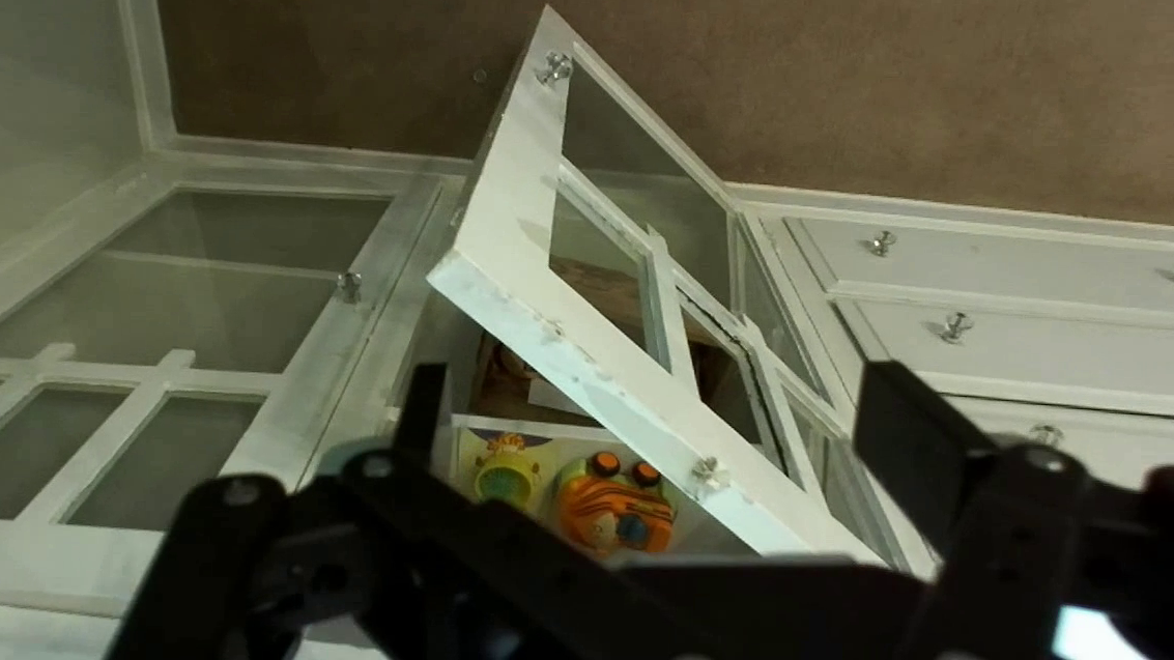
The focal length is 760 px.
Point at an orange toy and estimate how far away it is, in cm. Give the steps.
Pixel: (614, 508)
Edge pixels: (558, 506), (666, 499)
Span in pixels = sqrt((666 - 558)**2 + (506 - 499)**2) = 108 px
Real span ~ 10.5 cm
Depth = focal length * real span / span in pixels = 760 * 10.5 / 108 = 73.9 cm
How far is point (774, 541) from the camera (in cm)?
43.0
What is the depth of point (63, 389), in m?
0.747
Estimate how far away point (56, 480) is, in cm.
60.9
